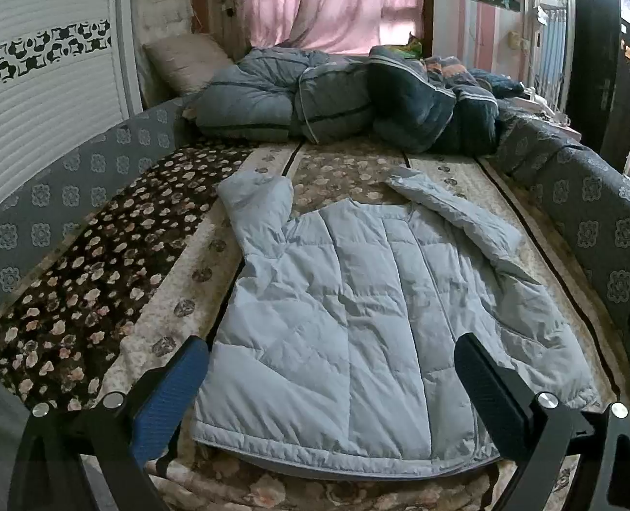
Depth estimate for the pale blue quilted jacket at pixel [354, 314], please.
17.9 inches
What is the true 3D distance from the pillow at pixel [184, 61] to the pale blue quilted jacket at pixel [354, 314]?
69.9 inches
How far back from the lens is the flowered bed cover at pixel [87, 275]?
23.9 inches
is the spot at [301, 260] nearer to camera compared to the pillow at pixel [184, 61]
yes
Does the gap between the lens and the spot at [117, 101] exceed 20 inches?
yes
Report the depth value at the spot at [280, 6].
59.9 inches
